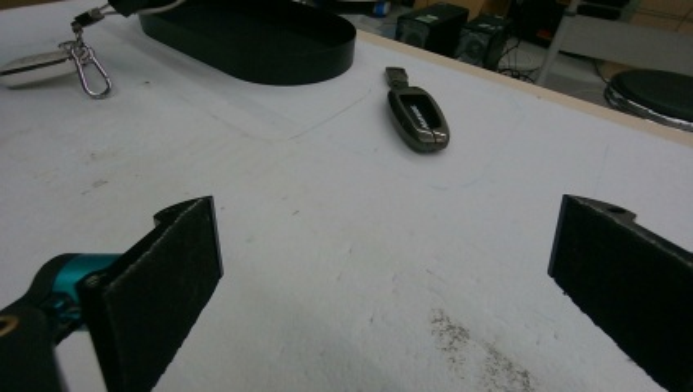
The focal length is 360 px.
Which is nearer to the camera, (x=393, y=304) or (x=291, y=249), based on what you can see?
(x=393, y=304)

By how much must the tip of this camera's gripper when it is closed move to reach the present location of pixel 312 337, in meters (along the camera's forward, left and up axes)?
(0.047, 0.024, -0.057)

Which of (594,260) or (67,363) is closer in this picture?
(594,260)

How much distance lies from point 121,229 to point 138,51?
270 millimetres

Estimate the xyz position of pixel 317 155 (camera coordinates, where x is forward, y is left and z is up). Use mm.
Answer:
(260, 21, 29)

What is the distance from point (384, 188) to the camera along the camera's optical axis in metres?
0.238

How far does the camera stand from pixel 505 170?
0.859ft

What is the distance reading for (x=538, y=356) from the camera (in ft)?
0.522

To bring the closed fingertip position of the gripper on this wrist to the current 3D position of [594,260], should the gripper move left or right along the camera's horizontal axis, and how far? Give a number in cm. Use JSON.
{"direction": "right", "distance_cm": 4.7}

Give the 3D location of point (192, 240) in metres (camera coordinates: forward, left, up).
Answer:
(0.080, 0.035, -0.010)

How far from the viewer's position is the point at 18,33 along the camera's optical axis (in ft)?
1.291

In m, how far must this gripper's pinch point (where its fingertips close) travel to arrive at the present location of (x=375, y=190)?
0.125

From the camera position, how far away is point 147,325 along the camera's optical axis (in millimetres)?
63

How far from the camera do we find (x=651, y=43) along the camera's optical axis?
1397 millimetres

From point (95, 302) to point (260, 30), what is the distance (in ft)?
1.508

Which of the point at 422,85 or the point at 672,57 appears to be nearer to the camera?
the point at 422,85

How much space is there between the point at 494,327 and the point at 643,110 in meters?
0.943

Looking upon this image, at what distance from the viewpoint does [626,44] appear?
1.421 m

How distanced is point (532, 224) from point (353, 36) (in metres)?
0.262

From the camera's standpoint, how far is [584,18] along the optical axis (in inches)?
55.50

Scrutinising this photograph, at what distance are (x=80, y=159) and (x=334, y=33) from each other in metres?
0.295

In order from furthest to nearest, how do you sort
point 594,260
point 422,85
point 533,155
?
point 422,85 → point 533,155 → point 594,260

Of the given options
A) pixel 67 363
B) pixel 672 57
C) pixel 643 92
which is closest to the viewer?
pixel 67 363

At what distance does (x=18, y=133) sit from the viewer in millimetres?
258

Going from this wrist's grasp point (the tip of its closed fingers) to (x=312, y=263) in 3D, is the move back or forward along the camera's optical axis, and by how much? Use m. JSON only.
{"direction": "forward", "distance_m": 0.077}

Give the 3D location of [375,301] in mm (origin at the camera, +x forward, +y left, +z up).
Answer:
(175, -14, -52)

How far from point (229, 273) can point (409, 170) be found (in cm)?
14.0
